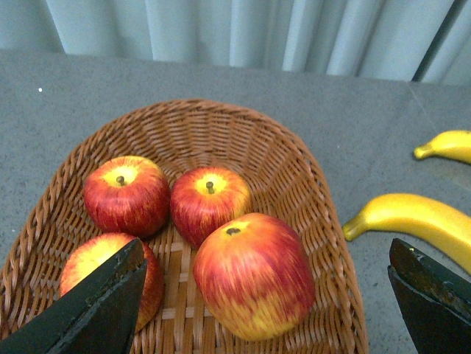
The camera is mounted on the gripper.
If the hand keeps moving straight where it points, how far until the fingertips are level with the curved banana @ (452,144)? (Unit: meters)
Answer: The curved banana @ (452,144) is 0.275 m ahead.
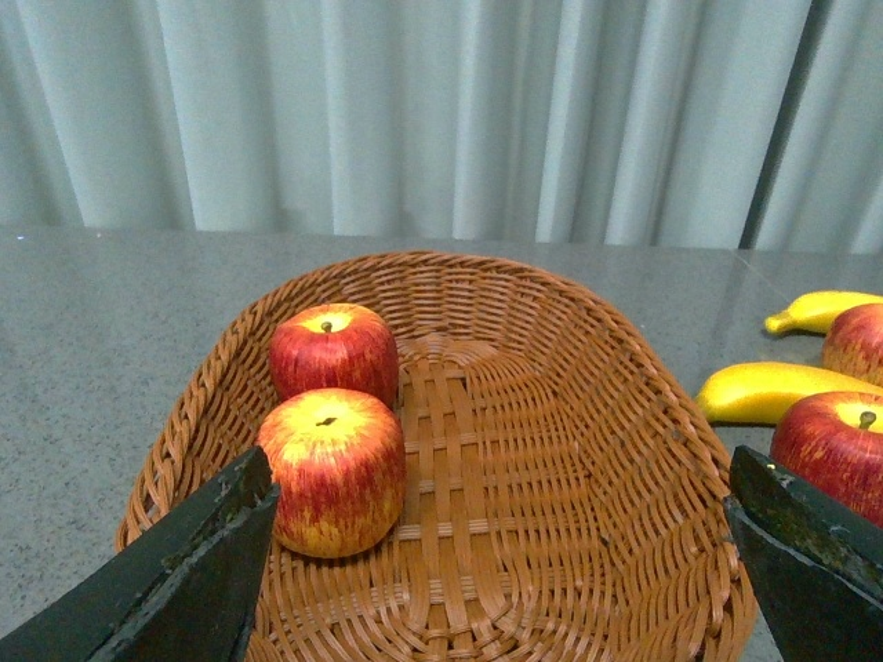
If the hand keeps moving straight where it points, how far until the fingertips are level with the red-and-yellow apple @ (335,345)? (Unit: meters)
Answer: The red-and-yellow apple @ (335,345) is 0.169 m ahead.
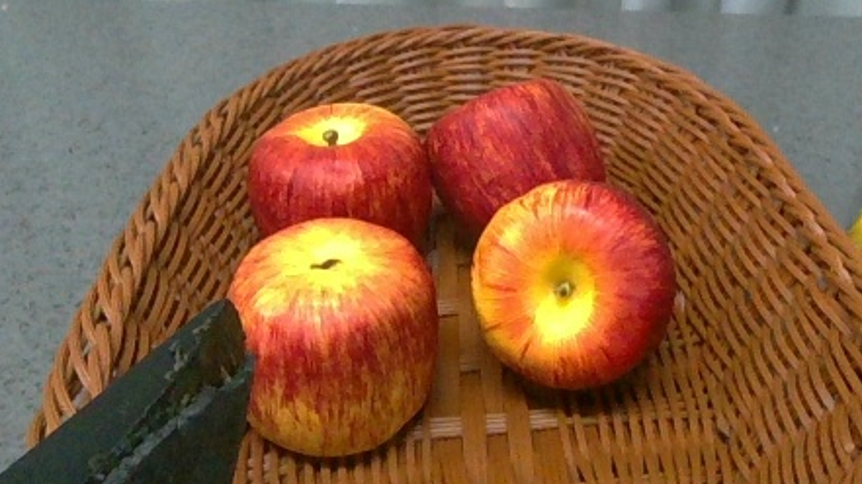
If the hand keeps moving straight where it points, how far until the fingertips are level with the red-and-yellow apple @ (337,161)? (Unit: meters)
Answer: The red-and-yellow apple @ (337,161) is 0.167 m ahead.
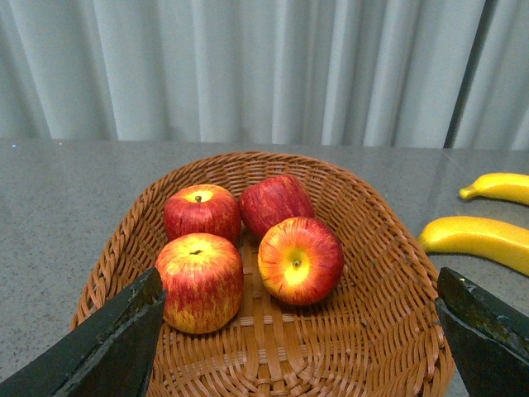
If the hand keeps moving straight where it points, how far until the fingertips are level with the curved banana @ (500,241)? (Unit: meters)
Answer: The curved banana @ (500,241) is 0.190 m ahead.
